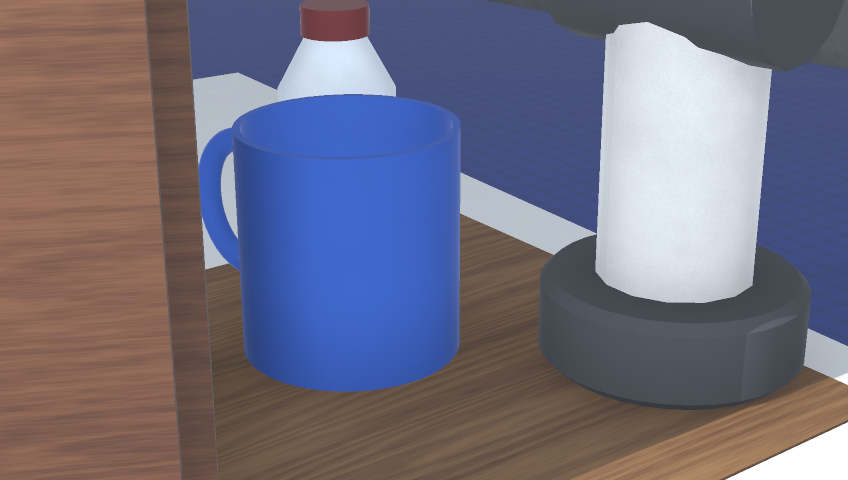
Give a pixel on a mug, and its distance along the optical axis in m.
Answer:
(342, 237), 0.497 m

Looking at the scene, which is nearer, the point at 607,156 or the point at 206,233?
the point at 607,156

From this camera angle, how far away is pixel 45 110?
326 mm

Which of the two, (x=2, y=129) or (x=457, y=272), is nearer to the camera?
(x=2, y=129)

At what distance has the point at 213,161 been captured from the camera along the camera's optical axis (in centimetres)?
57.1

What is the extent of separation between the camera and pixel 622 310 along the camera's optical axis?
0.504 meters

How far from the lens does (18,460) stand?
0.358 metres

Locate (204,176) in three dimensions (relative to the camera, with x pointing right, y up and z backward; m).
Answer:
(-0.092, 0.027, -0.576)

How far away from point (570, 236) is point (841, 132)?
8.076ft

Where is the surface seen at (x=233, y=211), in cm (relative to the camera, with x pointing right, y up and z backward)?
(-9.8, 1.5, -70.9)

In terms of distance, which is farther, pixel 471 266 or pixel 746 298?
pixel 471 266

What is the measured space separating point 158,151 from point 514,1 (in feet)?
13.013

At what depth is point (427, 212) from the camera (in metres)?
0.507

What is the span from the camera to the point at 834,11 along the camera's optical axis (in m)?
0.492

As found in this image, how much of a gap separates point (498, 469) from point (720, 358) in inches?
3.65

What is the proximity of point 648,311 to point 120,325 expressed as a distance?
0.726ft

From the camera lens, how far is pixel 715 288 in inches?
20.07

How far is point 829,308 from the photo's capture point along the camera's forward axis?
211.4 cm
